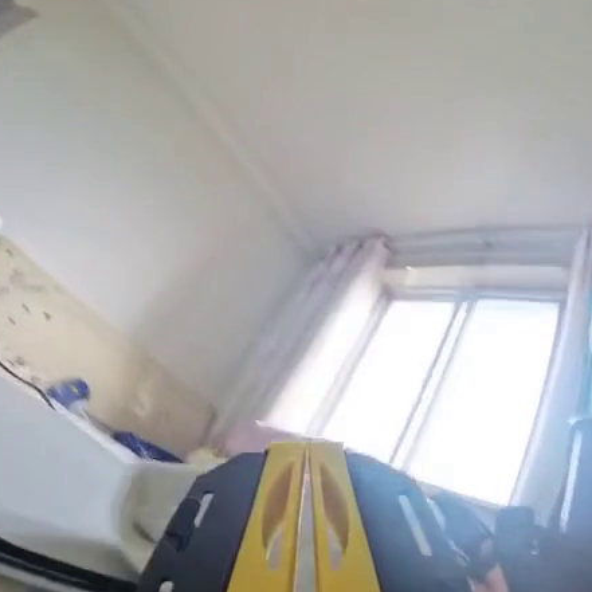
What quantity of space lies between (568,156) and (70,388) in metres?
3.753

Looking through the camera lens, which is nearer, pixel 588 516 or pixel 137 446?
pixel 588 516

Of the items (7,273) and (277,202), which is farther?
(277,202)

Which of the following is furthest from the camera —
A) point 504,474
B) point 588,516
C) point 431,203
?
point 431,203

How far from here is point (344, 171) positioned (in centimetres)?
331.3

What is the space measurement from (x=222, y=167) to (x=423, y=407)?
2.729 meters

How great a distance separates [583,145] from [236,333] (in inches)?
126.97

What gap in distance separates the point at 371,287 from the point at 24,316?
2.796 meters

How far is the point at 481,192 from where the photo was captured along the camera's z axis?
110.19 inches

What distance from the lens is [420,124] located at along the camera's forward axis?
264.6 centimetres

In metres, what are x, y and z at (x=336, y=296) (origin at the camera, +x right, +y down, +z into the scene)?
(0.348, -0.007, 3.328)

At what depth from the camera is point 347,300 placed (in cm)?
322.6

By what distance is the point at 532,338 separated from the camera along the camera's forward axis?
2.361 m

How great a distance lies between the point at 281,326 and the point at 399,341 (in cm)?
106.6

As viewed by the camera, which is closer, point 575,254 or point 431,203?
point 575,254

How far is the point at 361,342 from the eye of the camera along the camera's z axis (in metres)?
3.291

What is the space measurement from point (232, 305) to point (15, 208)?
2.054m

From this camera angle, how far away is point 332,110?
2.886 meters

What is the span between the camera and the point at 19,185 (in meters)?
2.321

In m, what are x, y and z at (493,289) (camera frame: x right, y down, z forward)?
(1.593, -0.141, 2.894)

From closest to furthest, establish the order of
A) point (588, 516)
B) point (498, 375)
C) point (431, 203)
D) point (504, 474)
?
point (588, 516), point (504, 474), point (498, 375), point (431, 203)

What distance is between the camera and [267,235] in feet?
12.775

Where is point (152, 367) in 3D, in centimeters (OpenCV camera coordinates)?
(-118.2, 52.6, 294.8)
